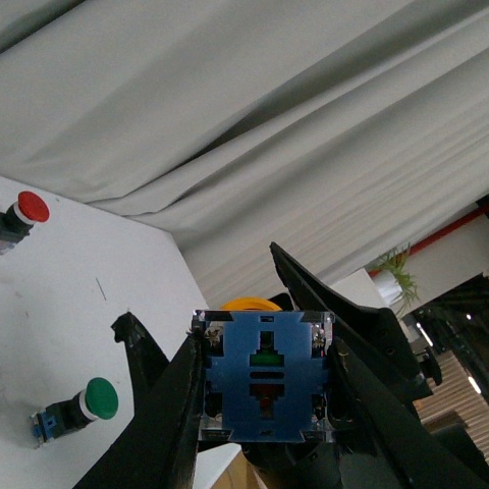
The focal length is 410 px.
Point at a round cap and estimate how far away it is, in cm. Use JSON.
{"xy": [101, 392], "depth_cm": 36.1}
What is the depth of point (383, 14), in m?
0.53
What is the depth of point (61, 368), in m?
0.44
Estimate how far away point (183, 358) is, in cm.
8.7
